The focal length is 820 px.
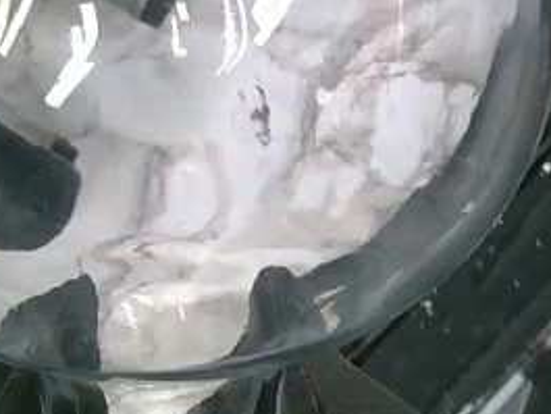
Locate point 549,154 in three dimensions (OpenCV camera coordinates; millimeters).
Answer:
(132, -25, 406)

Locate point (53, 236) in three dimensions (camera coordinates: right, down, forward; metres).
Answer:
(-0.022, 0.003, 0.078)

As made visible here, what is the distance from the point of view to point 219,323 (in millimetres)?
86

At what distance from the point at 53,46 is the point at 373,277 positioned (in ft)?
0.137

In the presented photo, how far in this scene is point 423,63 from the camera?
0.084m

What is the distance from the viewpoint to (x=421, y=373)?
402 millimetres

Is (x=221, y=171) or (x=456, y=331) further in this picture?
(x=456, y=331)

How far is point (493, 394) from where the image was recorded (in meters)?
0.409

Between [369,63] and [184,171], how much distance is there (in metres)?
0.021

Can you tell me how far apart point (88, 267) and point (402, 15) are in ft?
0.130

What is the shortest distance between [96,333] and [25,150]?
0.067ft

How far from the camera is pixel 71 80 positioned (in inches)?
2.87

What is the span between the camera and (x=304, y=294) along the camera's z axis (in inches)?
3.48

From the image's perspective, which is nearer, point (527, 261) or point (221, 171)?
point (221, 171)

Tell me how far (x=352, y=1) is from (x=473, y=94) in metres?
0.018

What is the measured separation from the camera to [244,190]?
0.082m

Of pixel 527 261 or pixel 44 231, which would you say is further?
pixel 527 261

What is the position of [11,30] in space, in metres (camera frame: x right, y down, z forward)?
(-0.023, -0.016, 0.071)

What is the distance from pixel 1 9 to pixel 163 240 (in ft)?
0.087

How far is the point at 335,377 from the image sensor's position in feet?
0.333

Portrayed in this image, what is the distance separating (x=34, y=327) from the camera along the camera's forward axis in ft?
0.267
